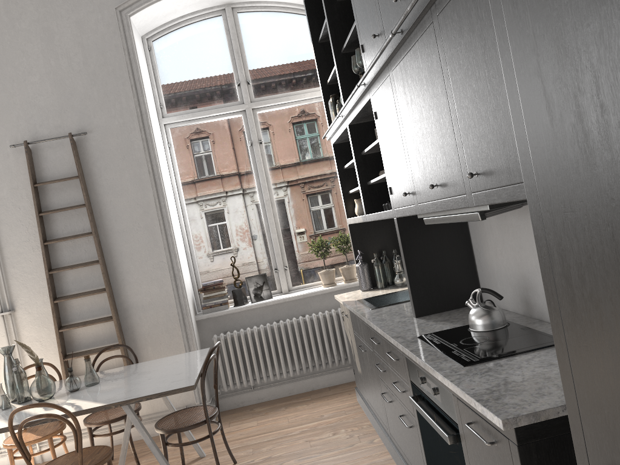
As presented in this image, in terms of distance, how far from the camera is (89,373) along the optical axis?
12.4ft

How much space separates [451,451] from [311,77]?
13.8 ft

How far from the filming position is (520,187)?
5.20 feet

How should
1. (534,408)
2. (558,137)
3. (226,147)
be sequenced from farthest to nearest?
1. (226,147)
2. (534,408)
3. (558,137)

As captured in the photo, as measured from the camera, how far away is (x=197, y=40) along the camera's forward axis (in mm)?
5381

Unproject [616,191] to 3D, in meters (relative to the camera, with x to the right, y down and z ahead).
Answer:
(0.50, -0.08, 0.88)

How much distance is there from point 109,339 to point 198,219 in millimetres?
1411

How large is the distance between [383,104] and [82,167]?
3108mm

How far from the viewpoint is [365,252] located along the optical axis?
4641mm

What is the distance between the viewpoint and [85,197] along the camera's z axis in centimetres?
469

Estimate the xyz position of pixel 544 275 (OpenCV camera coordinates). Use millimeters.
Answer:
(505, 82, 1156)

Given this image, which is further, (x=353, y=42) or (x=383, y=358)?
(x=353, y=42)

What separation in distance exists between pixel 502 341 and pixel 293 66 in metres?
4.04

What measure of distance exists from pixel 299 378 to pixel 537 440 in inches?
153

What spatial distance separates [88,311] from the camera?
4.79 m

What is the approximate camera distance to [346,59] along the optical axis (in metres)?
3.81

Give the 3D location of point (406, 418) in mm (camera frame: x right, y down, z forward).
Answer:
(516, 970, 2869)

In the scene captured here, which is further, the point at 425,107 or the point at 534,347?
the point at 425,107

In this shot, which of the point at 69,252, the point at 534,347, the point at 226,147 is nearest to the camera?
the point at 534,347

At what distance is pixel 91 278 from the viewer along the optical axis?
4.79 meters

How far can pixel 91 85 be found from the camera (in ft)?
15.7

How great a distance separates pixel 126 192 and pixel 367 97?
2.64 m
